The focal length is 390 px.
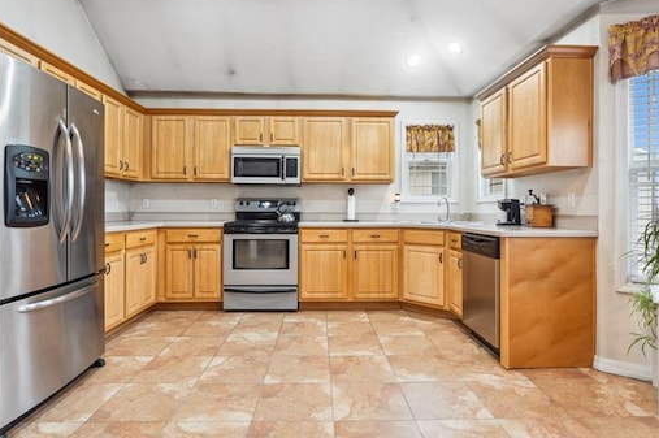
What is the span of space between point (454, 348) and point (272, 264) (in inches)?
78.7

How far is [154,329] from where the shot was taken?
358 cm

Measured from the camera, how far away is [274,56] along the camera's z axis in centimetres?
430

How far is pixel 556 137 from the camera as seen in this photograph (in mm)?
2742

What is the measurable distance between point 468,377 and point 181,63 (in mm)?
4139

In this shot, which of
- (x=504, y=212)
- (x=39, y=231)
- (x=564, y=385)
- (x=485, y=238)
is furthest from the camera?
(x=504, y=212)

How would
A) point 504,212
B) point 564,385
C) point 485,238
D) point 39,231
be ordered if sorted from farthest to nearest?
1. point 504,212
2. point 485,238
3. point 564,385
4. point 39,231

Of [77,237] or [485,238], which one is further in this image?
[485,238]

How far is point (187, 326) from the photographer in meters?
3.66

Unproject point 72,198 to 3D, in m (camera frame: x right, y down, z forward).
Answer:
(-1.47, -0.12, 2.25)

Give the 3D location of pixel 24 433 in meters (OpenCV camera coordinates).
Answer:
(-1.49, 1.04, 1.92)

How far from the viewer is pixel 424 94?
4.80 meters

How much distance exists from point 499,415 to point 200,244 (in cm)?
319

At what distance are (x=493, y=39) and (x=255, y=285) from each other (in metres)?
3.31

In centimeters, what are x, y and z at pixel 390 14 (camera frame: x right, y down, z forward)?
(60, -202, 389)

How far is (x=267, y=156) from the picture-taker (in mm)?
4440

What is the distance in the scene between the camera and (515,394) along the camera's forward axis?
2.33 metres

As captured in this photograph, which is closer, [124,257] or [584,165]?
[584,165]

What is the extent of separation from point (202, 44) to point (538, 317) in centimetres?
401

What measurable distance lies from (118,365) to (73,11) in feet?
10.4

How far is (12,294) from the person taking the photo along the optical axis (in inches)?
74.4

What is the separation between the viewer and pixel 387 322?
382 centimetres

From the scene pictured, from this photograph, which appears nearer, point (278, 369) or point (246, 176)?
point (278, 369)
